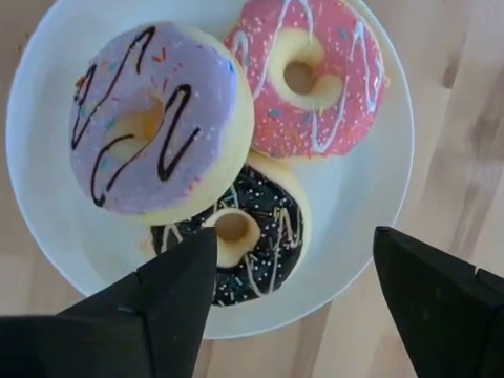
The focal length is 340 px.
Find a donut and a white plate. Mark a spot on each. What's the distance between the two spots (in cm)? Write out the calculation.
Donut: pixel (162, 116), depth ≈ 12.5 cm
White plate: pixel (355, 184), depth ≈ 19.9 cm
Offset across the image ≈ 9.2 cm
Depth offset = 19.9 - 12.5 = 7.4 cm
Total distance = √(offset across the image² + depth offset²) = √(9.2² + 7.4²) = 11.8 cm
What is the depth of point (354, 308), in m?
0.227
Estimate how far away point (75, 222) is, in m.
0.160
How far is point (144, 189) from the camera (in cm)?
11.9
